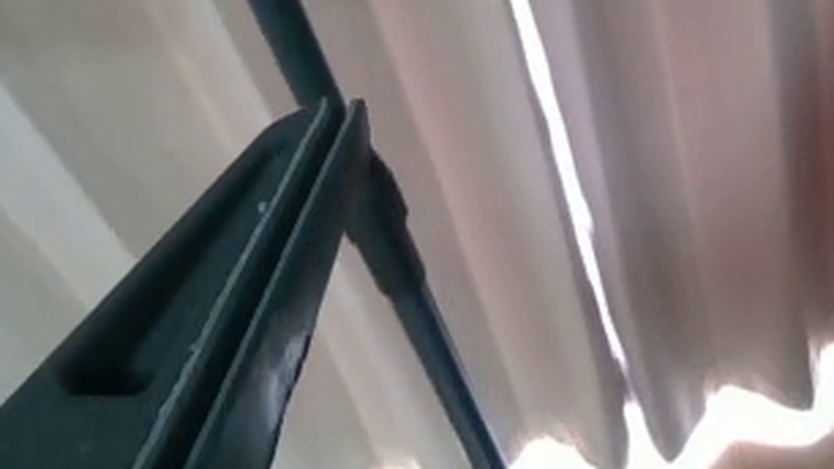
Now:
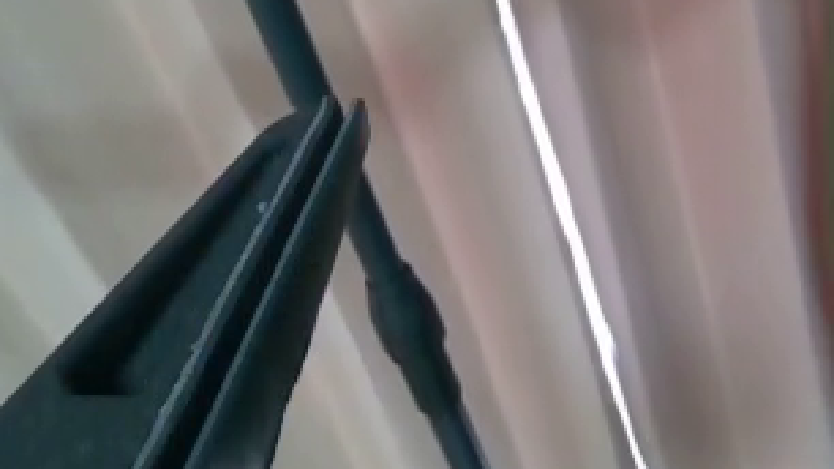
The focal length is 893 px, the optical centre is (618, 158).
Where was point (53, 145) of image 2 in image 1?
out of view
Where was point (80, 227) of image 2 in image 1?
[21, 85]
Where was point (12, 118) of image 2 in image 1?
out of view
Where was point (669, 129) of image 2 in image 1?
out of view
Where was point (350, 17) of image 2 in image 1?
out of view
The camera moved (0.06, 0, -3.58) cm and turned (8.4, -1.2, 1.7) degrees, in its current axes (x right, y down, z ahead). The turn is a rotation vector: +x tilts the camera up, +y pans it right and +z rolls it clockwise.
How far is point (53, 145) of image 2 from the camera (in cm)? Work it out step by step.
In image 1: out of view, so can't triangulate
Estimated depth: about 59.0 cm
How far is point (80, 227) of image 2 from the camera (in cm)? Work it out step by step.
In image 1: (21, 85)
Lens distortion: small
With the camera's turn undone = (21, 85) rotated by (-8.4, 1.2, -1.7) degrees = (48, 234)
Disparity in x = 48 - 80 = -32 px
Pixels from centre = 48 - 618 = -570 px
Depth = (focal length * move right - pixels from centre * move ahead) / disparity = (893 * 0.06 - (-570) * (-3.58)) / (-32) = (53.58 - 2040.6) / (-32) = -1987.02 / (-32) = 62.1 cm
